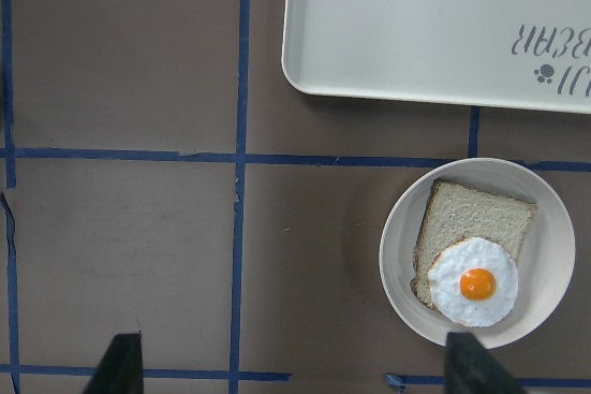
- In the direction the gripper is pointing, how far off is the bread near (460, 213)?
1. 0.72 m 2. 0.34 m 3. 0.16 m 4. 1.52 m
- 2
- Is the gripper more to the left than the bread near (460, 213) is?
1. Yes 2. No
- 1
